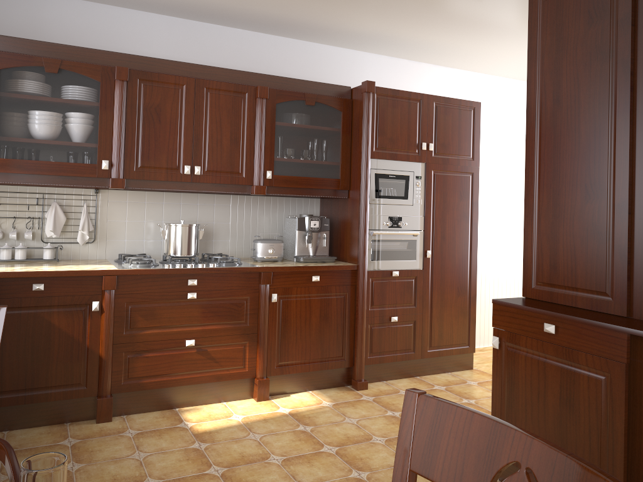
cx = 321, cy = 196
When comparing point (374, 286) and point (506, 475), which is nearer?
point (506, 475)

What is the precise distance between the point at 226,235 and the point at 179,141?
0.86 meters

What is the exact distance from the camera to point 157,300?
10.3 ft

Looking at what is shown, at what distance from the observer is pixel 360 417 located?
10.3 ft

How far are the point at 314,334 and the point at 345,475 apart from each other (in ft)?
3.88

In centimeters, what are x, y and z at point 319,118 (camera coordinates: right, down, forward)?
(-1, -52, 373)

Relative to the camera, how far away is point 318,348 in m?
3.58

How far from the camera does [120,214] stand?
11.8 feet

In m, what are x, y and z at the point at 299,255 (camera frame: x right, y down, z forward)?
(-0.15, 0.40, 3.76)

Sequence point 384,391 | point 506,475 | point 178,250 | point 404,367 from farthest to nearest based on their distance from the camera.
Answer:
point 404,367 → point 384,391 → point 178,250 → point 506,475

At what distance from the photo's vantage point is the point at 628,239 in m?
2.07

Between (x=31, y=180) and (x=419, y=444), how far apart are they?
2864 mm

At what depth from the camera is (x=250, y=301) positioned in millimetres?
3370

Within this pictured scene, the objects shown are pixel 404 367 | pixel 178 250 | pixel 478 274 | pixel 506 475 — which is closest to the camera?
pixel 506 475

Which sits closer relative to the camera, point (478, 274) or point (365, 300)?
point (365, 300)

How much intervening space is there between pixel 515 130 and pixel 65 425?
14.0 feet

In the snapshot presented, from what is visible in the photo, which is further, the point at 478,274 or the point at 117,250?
the point at 478,274

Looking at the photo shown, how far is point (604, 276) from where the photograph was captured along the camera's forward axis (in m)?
2.15

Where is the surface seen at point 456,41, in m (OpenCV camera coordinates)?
(0.99, -1.15, 4.09)

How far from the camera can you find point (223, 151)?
3424 mm

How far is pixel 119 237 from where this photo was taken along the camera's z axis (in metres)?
3.58

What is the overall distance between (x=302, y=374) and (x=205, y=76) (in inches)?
77.6

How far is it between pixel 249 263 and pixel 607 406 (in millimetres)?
2198
